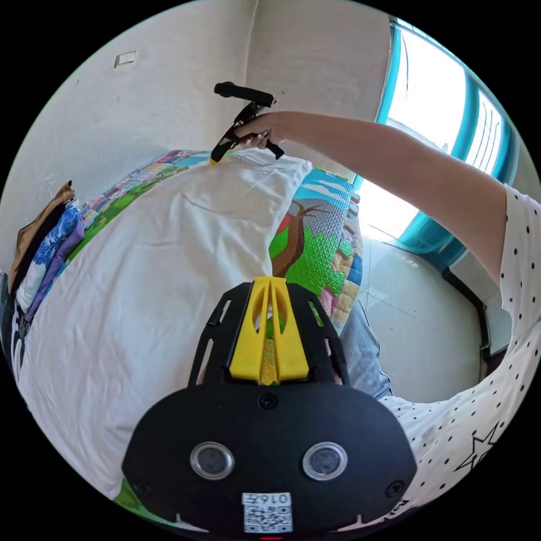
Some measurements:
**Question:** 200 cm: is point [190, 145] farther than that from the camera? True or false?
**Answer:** false

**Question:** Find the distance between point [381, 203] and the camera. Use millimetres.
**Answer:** 1825 mm

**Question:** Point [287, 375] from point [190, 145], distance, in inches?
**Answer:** 74.8 in

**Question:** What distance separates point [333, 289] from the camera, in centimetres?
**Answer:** 32.3 cm

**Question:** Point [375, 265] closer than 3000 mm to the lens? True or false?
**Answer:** true

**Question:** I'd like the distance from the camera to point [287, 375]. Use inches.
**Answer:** 2.4 in

